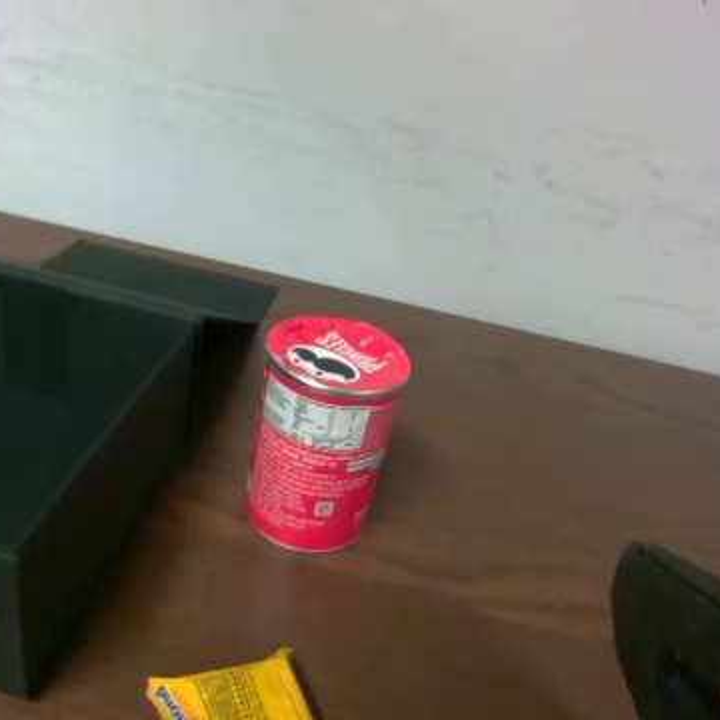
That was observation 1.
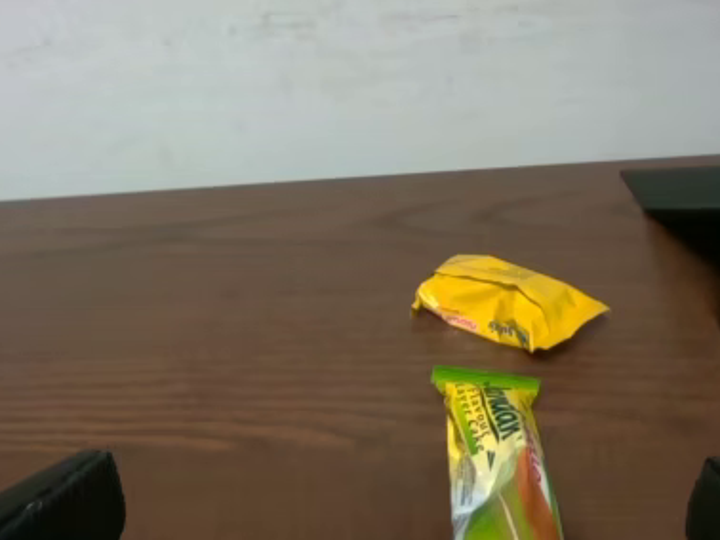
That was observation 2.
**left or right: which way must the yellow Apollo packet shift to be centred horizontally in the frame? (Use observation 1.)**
Right.

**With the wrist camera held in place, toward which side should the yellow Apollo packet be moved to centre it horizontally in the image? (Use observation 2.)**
Left.

